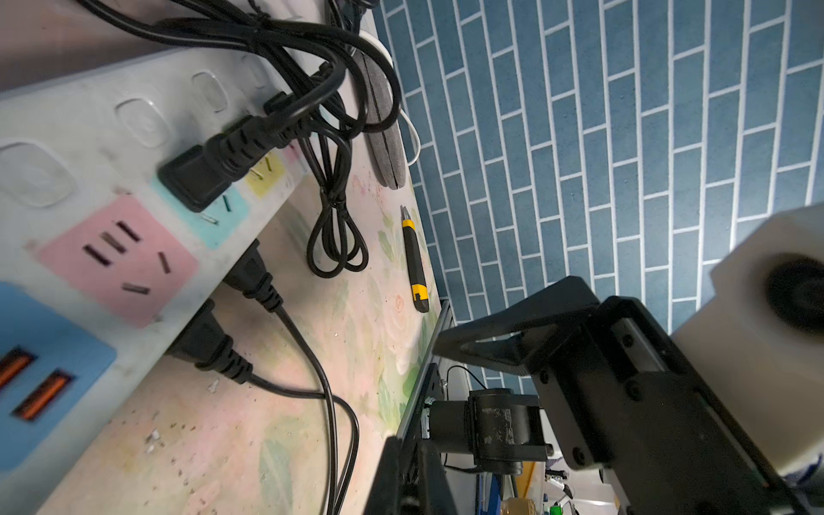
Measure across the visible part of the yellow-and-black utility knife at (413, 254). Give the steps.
Actual span ≈ 16.1 cm
Edge pixels: (405, 207), (423, 312)
Span in the image = √((423 − 405)² + (312 − 207)²) = 107 px
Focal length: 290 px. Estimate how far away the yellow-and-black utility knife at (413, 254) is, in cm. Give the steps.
Depth = focal length × actual span / span in the image = 290 × 16.1 / 107 = 43.6 cm
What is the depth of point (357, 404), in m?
0.27
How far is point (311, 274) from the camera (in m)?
0.23
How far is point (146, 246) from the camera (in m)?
0.11
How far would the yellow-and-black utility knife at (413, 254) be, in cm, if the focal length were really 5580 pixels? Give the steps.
Depth = focal length × actual span / span in the image = 5580 × 16.1 / 107 = 839.6 cm
